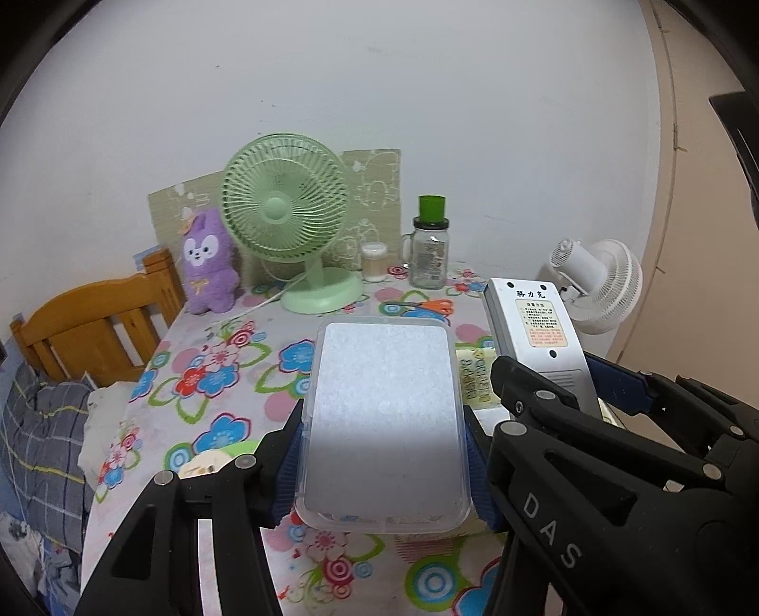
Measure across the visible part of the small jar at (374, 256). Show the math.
Actual size ≈ 8.6 cm
Edge pixels: (374, 242), (374, 282)
Size in the image = 282 - 242 = 40 px
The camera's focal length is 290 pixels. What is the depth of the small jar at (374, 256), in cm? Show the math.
Distance = focal length · actual size / size in the image = 290 · 8.6 / 40 = 62.4 cm
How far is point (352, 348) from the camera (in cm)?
11.2
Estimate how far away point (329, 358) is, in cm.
10.9
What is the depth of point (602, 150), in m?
0.591
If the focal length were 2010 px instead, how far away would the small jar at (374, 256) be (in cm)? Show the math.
Distance = focal length · actual size / size in the image = 2010 · 8.6 / 40 = 432.1 cm
